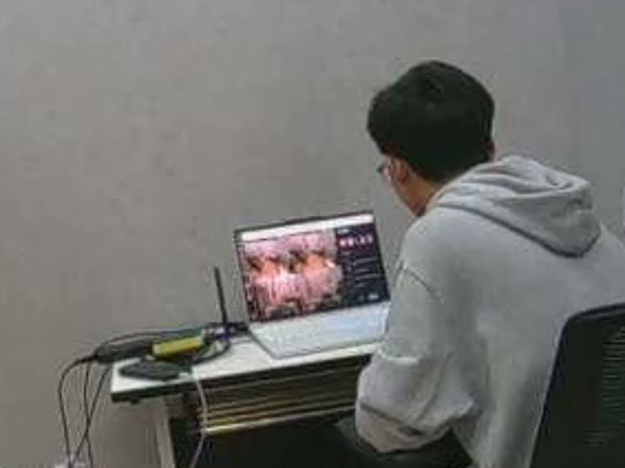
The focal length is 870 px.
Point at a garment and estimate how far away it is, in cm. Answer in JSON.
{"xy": [509, 254], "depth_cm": 122.0}
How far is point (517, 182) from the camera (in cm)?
127.6
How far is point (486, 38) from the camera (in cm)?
223.1
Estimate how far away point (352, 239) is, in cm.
210.9
